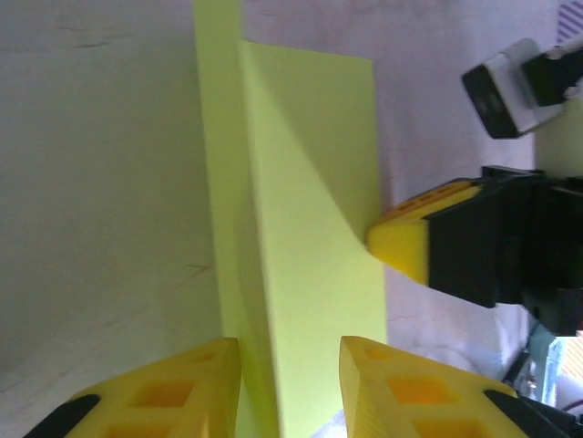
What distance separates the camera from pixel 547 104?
0.16 metres

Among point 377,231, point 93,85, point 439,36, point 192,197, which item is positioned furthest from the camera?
point 439,36

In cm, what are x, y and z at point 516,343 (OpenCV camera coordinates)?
(29.5, 15.7, 45.2)

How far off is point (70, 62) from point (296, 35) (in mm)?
95

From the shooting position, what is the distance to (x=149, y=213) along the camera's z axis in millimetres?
119

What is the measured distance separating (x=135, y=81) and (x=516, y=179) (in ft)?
0.55

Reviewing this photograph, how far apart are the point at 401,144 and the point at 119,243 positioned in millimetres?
176

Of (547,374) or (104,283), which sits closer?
(104,283)

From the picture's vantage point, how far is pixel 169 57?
0.392ft

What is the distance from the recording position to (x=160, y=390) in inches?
2.83

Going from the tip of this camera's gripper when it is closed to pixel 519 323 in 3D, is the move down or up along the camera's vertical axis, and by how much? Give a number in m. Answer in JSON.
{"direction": "down", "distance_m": 0.097}

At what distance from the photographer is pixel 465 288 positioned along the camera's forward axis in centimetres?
17.4

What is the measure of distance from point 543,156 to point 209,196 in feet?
0.54

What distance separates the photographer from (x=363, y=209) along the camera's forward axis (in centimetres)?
19.9

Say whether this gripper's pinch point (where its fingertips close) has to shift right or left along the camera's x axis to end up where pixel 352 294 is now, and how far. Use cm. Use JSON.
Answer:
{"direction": "right", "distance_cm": 3.5}

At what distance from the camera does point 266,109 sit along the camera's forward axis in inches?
5.75

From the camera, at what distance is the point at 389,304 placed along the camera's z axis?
0.23 m

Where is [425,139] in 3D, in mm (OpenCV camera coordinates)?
(96, -56, 246)

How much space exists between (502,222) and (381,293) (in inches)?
3.21

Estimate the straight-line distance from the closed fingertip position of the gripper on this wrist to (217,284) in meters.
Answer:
0.06

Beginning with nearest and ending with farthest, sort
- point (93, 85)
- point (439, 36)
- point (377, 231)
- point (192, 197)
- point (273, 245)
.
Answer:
point (93, 85) → point (192, 197) → point (273, 245) → point (377, 231) → point (439, 36)

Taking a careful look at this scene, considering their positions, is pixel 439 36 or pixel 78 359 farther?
pixel 439 36

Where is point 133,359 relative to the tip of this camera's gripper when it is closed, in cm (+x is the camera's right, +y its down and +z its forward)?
(-5.2, 1.2, 2.6)

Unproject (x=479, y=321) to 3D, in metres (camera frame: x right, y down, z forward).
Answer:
(0.191, 0.100, 0.351)

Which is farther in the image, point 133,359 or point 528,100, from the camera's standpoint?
point 528,100

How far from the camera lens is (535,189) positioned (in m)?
0.16

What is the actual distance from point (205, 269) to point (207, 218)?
0.063 feet
